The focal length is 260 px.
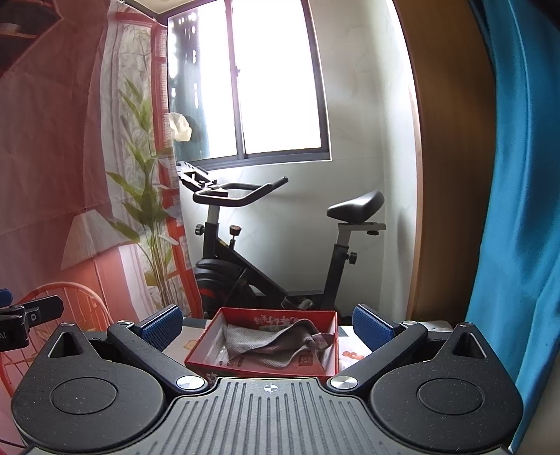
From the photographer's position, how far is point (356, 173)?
1.198 meters

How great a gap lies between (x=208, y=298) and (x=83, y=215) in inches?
31.05

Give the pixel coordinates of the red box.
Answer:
[331, 350]

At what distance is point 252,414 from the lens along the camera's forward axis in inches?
1.99

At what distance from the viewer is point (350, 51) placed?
100.5cm

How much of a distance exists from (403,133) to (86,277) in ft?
3.571

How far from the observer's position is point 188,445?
3.9 cm

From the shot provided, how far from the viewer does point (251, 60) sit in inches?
49.17

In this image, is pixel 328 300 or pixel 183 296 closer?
pixel 183 296

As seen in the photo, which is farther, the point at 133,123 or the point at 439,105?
the point at 133,123

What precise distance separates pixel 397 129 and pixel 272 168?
2.128 feet

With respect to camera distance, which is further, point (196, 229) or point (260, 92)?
point (260, 92)

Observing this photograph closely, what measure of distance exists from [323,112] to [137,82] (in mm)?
950

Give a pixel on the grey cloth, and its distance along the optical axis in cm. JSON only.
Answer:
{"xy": [277, 345], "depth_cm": 53.6}

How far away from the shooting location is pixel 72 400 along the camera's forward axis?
0.042m

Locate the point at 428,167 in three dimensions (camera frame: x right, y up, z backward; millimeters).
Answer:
(434, 209, -595)

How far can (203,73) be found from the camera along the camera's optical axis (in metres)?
1.347

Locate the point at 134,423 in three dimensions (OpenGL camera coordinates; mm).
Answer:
(-30, -39, -42)

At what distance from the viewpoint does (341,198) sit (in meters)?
1.252
